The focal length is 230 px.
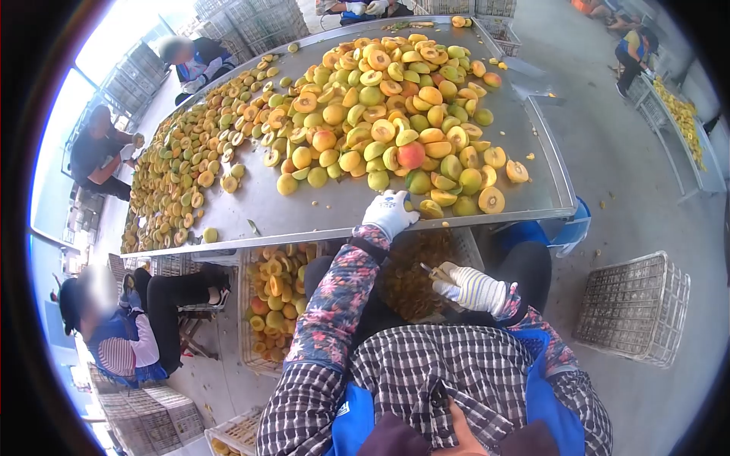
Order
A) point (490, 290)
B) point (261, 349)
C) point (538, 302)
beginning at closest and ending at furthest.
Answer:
point (490, 290) < point (538, 302) < point (261, 349)

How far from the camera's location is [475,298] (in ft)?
1.172

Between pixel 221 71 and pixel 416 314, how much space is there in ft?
6.483

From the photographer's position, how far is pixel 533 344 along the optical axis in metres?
0.305

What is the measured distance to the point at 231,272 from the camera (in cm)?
101.2

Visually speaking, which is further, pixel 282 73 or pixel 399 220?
pixel 282 73

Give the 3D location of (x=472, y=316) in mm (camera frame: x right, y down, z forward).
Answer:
(198, 188, 493)

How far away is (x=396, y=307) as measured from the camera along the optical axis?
0.870 m

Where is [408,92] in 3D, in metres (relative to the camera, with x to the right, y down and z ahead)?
(0.062, -0.419, 0.590)

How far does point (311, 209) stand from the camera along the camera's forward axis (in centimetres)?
60.5

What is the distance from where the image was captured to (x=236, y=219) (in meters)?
0.643

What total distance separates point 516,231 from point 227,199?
1013mm

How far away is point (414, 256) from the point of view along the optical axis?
2.989 feet

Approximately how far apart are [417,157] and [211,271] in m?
1.238

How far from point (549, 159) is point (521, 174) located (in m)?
0.150

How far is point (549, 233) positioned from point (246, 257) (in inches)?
47.16

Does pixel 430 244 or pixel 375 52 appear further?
pixel 430 244

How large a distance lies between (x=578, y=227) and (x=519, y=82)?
59.5cm

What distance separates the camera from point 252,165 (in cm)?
69.8

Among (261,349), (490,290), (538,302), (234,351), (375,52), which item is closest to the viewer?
(490,290)

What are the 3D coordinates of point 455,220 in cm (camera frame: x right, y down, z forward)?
(15.1, -3.4, 50.4)

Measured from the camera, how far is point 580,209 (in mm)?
631

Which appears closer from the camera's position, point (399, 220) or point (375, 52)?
point (399, 220)
